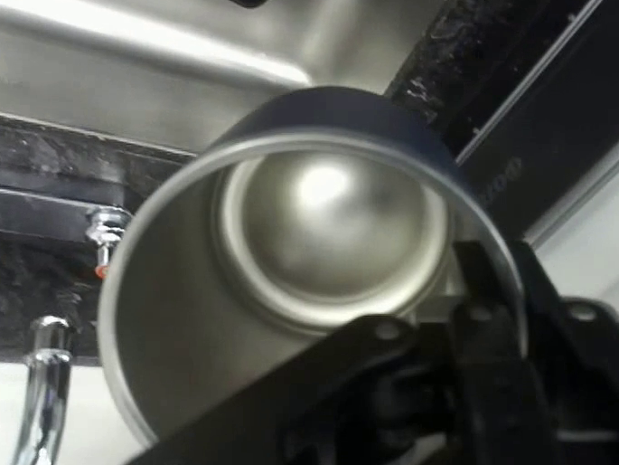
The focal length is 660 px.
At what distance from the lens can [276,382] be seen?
10.8cm

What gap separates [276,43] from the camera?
612 millimetres

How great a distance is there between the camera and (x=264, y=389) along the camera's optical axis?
10.6cm

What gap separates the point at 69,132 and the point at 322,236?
404mm

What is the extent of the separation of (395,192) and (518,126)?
252mm

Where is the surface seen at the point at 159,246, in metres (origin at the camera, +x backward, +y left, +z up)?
(-0.163, 0.035, -0.003)

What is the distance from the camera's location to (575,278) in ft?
1.266

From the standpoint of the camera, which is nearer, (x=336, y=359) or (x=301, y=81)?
(x=336, y=359)

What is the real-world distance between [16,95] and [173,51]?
132 mm

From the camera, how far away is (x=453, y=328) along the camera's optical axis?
0.123 m

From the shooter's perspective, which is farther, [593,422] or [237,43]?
[237,43]

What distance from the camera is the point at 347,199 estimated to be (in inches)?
8.16

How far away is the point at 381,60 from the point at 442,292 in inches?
16.03

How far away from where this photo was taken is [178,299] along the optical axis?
17.7cm

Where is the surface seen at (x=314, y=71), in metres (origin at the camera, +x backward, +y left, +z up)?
(-0.626, -0.005, 0.153)

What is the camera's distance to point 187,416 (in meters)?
0.166

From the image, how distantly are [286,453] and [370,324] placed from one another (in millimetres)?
33

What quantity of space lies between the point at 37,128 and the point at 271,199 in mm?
400

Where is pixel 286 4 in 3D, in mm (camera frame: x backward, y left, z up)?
(-583, 19, 201)

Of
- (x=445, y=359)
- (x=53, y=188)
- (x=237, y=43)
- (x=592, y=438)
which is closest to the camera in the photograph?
(x=592, y=438)

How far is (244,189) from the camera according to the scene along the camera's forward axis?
7.88 inches

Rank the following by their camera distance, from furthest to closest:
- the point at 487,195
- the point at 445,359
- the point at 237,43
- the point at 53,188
1. the point at 237,43
2. the point at 53,188
3. the point at 487,195
4. the point at 445,359
